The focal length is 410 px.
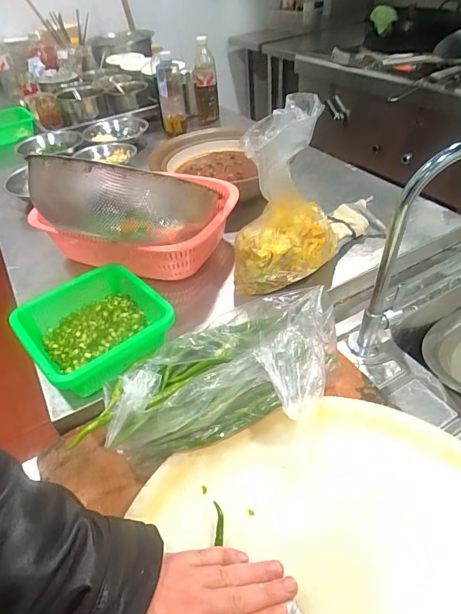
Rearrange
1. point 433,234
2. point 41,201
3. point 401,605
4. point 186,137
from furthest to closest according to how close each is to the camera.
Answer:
point 186,137
point 433,234
point 41,201
point 401,605

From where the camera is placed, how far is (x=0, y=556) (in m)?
0.270

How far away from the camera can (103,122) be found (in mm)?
1259

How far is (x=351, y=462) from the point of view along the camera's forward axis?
1.399 feet

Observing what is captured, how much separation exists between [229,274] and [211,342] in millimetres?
216

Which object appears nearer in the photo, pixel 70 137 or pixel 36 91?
pixel 70 137

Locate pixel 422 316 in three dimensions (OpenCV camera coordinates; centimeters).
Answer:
(34.3, 1.7, 73.6)

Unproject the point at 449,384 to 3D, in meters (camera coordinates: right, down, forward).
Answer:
(0.313, 0.111, 0.590)

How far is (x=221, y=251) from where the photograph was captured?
78.0cm

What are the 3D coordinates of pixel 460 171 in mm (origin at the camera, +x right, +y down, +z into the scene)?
(874, -518, 1556)

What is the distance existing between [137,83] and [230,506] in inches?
55.83

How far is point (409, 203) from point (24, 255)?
0.685 m

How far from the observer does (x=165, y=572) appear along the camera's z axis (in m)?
0.335

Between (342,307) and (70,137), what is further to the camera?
(70,137)

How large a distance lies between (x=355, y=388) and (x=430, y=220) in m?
0.448

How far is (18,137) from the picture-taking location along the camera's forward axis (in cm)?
127.3

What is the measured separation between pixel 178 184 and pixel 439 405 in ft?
1.541

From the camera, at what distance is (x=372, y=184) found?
91.2cm

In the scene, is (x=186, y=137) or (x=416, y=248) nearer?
(x=416, y=248)

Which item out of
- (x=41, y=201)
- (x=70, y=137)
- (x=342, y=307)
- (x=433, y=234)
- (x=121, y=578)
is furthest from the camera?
(x=70, y=137)

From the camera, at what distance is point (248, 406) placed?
0.469 meters

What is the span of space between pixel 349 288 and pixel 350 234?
0.388 feet

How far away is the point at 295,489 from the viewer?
0.415 m
